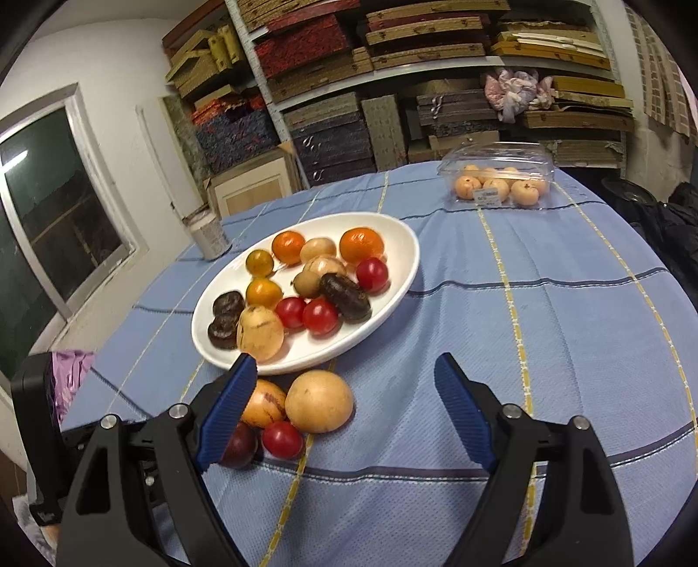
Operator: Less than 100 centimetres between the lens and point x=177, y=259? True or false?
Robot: True
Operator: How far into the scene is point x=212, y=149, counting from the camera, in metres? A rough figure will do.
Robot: Roughly 1.40 metres.
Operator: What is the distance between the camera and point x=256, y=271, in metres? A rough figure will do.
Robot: Close to 0.33 metres.
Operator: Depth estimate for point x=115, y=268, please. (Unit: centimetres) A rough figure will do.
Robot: 103 centimetres from the camera.
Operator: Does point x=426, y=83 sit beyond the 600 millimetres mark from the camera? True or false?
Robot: True
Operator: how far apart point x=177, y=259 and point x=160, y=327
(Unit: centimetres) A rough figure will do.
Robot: My estimate is 27 centimetres.
